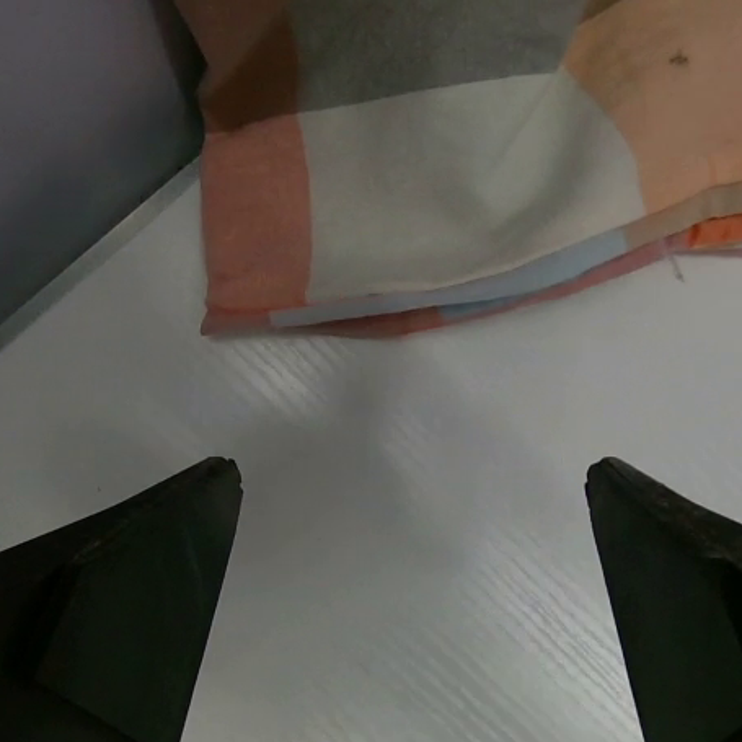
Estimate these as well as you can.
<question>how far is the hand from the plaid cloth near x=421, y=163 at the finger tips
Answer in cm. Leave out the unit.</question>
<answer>9.7</answer>
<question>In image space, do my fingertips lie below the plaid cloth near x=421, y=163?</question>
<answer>yes</answer>
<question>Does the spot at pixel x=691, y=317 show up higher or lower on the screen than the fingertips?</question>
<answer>higher</answer>
